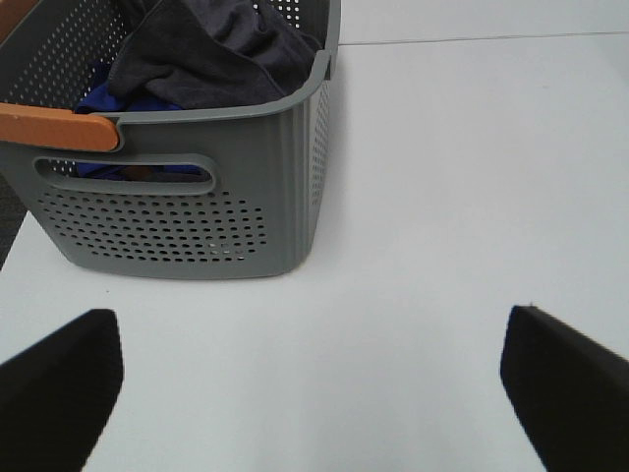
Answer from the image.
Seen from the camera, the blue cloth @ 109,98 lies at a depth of 49.8 centimetres.
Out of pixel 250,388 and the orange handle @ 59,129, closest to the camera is the orange handle @ 59,129.
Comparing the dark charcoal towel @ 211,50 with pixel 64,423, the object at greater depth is the dark charcoal towel @ 211,50.
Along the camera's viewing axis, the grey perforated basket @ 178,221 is 36.4 centimetres out.
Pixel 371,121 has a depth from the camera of 58.5 centimetres.
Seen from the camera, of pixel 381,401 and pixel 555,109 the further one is pixel 555,109.
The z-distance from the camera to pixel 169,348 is 39.3 centimetres.
